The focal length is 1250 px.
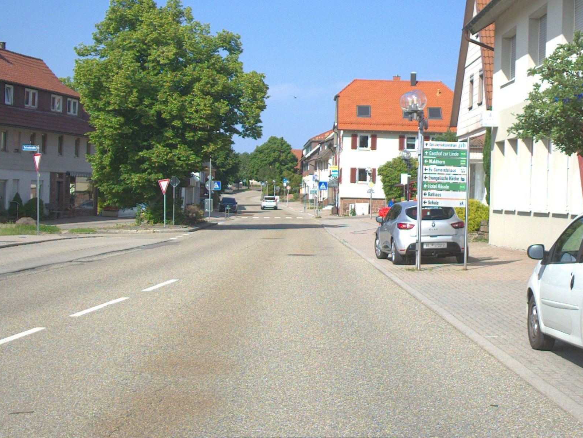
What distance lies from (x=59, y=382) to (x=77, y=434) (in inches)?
96.9

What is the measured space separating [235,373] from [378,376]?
127 centimetres

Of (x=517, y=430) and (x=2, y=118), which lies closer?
(x=517, y=430)

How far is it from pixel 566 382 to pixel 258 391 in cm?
263

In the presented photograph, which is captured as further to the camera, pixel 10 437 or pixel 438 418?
pixel 438 418

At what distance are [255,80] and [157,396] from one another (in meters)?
54.2

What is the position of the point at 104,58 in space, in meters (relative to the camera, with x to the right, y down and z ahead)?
(-9.65, -8.19, 64.50)

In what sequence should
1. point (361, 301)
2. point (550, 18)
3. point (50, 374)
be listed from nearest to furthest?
point (50, 374) → point (361, 301) → point (550, 18)

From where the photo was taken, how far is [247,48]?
66.3 m

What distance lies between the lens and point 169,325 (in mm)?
15353

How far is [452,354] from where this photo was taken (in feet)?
41.3

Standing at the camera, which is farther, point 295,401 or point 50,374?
point 50,374

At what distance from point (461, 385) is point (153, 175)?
52.1 m

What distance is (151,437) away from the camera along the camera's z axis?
835cm

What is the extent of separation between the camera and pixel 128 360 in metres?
12.1

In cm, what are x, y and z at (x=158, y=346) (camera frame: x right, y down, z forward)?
(-140, 134, 1324)

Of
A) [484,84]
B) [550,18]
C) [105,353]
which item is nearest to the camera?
[105,353]

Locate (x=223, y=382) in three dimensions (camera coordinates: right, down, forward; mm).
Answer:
(-585, 1388, 10713)

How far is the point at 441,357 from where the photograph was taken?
1220 centimetres

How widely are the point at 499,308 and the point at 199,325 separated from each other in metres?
4.75

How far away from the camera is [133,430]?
8.51 metres

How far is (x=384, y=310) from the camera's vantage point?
17624 millimetres

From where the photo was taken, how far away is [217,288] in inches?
867
